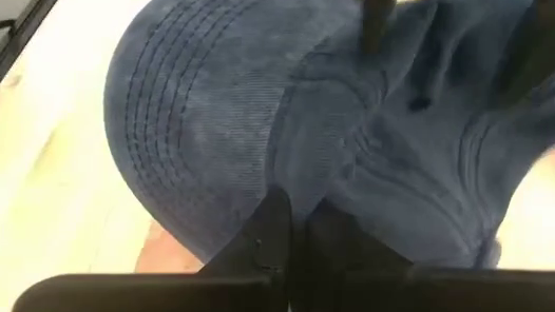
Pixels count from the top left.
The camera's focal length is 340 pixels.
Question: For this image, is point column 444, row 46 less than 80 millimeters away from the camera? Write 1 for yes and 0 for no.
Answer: 0

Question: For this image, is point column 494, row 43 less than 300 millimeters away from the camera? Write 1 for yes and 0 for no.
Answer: 1

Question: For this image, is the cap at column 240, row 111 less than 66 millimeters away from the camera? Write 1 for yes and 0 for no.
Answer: 0

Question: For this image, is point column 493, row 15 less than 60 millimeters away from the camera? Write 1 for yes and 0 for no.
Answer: 0

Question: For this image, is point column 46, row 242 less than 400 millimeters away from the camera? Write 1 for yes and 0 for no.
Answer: 1

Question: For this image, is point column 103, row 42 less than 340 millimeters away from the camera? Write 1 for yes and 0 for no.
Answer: 1

